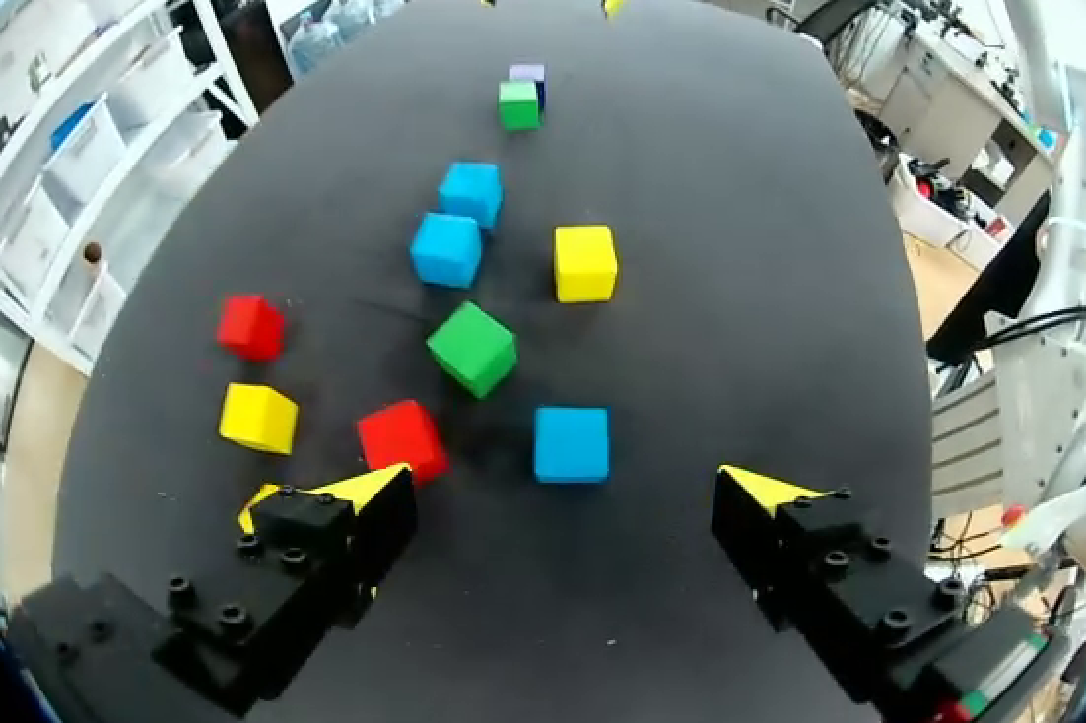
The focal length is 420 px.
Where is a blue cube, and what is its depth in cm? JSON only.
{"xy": [572, 434], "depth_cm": 17.2}
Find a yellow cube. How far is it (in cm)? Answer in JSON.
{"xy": [586, 262], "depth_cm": 21.4}
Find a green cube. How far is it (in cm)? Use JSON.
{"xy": [472, 345], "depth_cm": 19.1}
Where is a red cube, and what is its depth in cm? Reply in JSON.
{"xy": [397, 434], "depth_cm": 16.8}
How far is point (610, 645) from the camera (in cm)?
15.0
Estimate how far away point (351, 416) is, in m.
0.200
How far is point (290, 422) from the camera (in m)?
0.190
